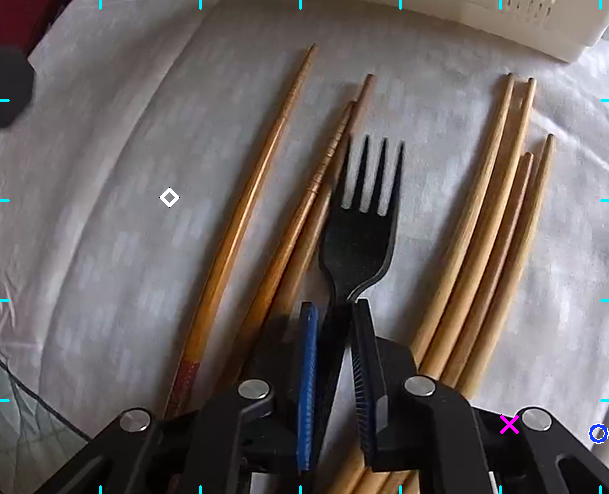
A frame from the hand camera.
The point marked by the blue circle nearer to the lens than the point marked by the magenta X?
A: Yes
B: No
B
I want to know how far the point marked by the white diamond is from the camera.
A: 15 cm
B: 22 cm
A
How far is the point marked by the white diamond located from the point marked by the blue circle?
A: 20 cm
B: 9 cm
A
